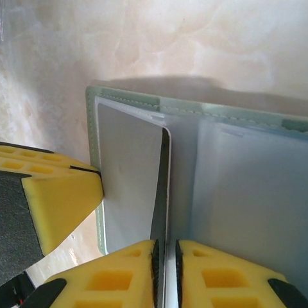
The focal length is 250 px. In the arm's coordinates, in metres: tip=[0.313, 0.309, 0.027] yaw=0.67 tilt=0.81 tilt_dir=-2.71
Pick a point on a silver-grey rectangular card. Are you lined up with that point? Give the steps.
Silver-grey rectangular card: pixel (130, 167)
Going straight down, the gripper lands at: (186, 240)
Offset right in the image ≈ -0.035 m
Offset up in the image ≈ 0.023 m
Image right, in the arm's axes = (cos(yaw), sin(yaw)) = (cos(0.67), sin(0.67)) = (0.784, 0.621)
Image up, in the arm's axes = (-sin(yaw), cos(yaw)) = (-0.621, 0.784)
Move = offset right * image right + offset up * image up = -0.035 * (0.784, 0.621) + 0.023 * (-0.621, 0.784) = (-0.042, -0.004) m
New position = tip + move = (0.313, 0.309) + (-0.042, -0.004) = (0.271, 0.305) m
Length of the move = sqrt((-0.042)^2 + (-0.004)^2) = 0.042 m
Lined up (within 0.02 m)? 0.042 >= 0.02, so no
